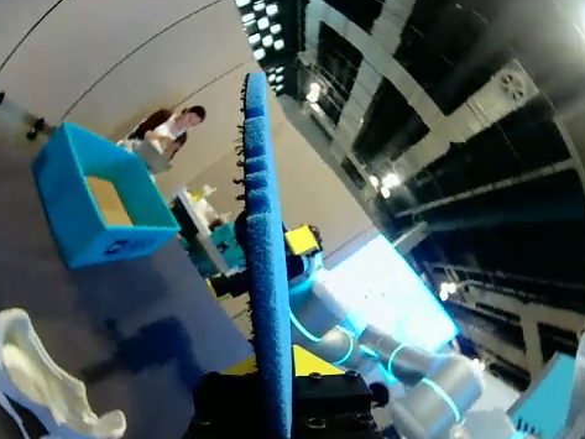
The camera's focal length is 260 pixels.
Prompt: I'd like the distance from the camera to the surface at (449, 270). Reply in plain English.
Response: The surface at (449, 270) sits 5523mm from the camera.

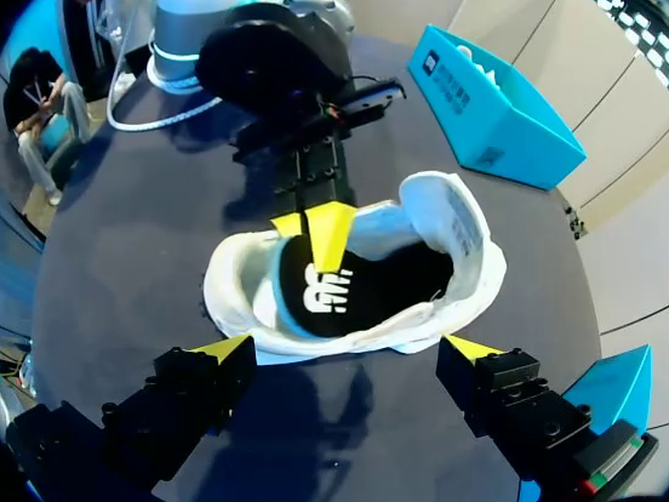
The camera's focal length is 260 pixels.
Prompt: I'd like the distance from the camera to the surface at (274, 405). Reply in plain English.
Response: The surface at (274, 405) sits 190mm from the camera.

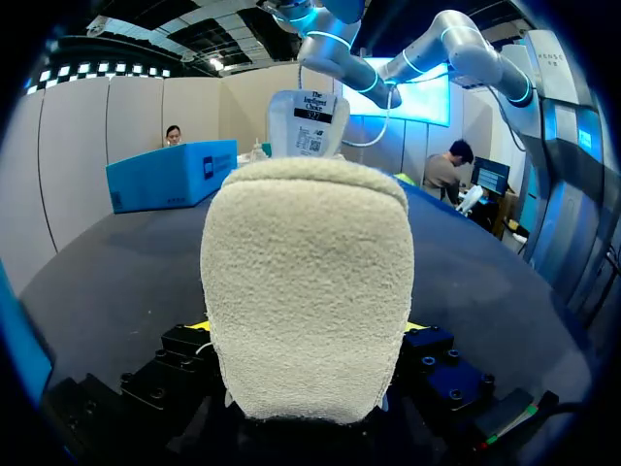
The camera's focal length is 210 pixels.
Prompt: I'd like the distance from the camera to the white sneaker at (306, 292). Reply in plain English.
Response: The white sneaker at (306, 292) sits 47mm from the camera.

